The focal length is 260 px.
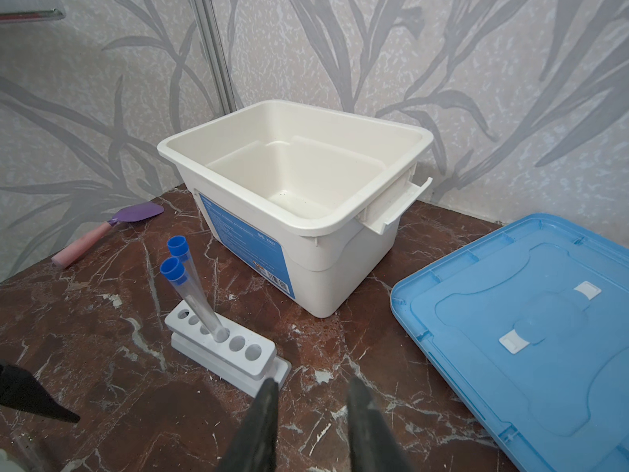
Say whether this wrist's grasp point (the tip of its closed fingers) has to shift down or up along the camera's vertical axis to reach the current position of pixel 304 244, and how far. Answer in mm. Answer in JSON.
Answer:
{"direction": "up", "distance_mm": 43}

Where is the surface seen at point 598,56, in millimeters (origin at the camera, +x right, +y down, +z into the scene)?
(347, -205, 334)

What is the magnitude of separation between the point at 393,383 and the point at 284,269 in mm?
171

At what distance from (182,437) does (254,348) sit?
108mm

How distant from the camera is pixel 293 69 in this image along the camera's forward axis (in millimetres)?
598

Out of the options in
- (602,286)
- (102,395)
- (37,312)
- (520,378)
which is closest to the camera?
(520,378)

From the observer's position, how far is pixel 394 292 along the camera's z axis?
362 mm

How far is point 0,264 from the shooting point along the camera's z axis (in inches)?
19.99

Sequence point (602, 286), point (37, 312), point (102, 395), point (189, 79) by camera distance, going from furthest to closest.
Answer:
1. point (189, 79)
2. point (37, 312)
3. point (602, 286)
4. point (102, 395)

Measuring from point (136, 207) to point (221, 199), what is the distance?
1.147 ft

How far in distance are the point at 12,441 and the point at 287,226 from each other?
37.3 cm

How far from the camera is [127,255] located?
1.576 feet

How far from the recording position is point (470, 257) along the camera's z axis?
401 millimetres

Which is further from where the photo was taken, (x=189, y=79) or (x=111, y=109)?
(x=189, y=79)

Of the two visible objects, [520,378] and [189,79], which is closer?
[520,378]

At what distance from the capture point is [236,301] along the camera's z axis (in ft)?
1.272

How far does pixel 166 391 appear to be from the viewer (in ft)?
0.993

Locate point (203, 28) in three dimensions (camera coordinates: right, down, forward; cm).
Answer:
(-27.3, -47.5, 64.8)

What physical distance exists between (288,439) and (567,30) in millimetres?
550

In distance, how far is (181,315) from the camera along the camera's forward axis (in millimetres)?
324

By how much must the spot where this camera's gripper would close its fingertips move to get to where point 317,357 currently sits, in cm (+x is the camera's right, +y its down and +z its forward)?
(0.6, 8.5, 22.4)

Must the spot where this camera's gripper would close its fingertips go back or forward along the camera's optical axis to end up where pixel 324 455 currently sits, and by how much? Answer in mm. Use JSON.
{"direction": "forward", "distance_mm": 156}

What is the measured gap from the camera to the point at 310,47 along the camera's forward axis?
0.545 metres

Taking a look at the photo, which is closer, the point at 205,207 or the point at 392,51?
the point at 205,207

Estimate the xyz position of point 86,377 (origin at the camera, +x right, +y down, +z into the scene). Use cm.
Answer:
(-28.1, 16.4, 32.1)

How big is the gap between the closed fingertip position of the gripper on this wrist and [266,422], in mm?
24

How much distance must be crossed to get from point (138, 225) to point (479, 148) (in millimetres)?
664
